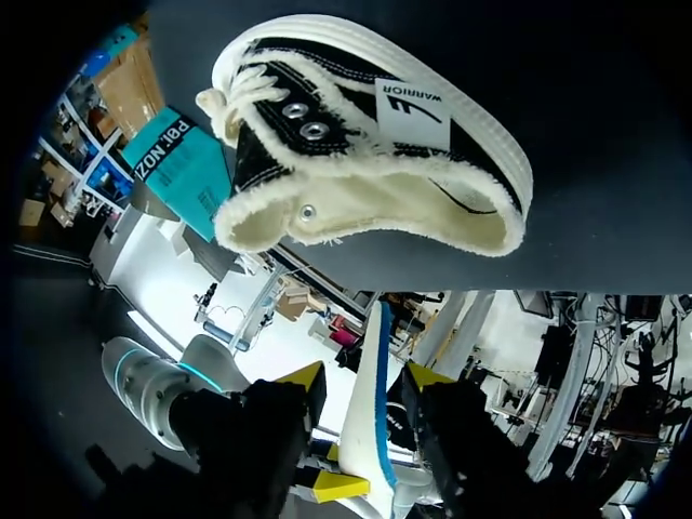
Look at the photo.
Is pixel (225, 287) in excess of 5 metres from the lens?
no
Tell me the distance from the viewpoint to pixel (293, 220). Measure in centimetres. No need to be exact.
14 centimetres
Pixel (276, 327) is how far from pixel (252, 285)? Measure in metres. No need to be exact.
0.71 metres
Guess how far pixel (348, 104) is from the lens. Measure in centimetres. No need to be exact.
8 centimetres
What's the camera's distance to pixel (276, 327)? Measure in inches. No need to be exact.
122 inches
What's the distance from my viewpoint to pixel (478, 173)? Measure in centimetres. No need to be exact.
8 centimetres
